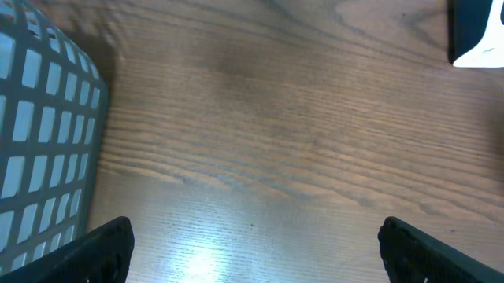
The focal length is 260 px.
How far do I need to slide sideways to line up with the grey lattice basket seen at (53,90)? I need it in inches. Just about 5.9 in to the left.
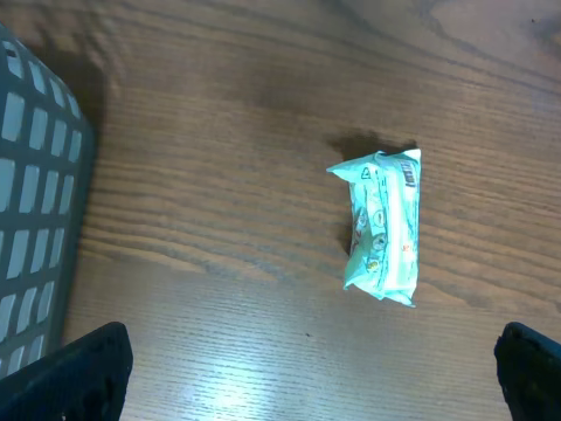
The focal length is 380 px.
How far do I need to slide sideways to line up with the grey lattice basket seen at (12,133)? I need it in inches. Just about 5.8 in to the left.
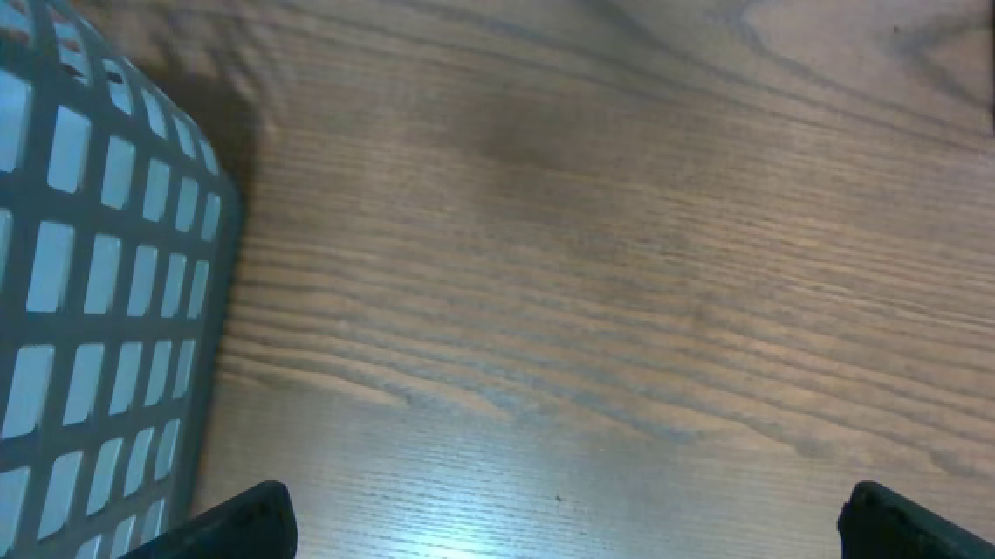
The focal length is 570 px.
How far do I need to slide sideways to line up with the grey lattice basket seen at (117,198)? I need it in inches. Just about 5.9 in to the left.
